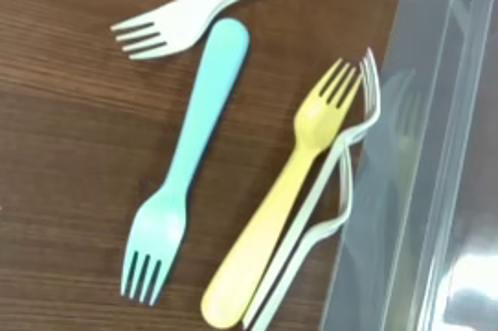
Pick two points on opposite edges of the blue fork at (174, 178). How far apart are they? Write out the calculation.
Real span ≈ 15.5 cm
Edges: (133, 299), (230, 19)
Apparent span = √((230 - 133)² + (299 - 19)²) = 296 px
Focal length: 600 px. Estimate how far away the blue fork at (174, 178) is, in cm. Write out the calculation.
Depth = focal length × real span / apparent span = 600 × 15.5 / 296 = 31.4 cm
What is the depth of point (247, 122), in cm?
32.1
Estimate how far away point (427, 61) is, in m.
0.316
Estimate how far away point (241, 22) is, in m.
0.334
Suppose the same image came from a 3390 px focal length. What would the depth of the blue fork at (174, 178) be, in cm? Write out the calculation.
Depth = focal length × real span / apparent span = 3390 × 15.5 / 296 = 177.5 cm
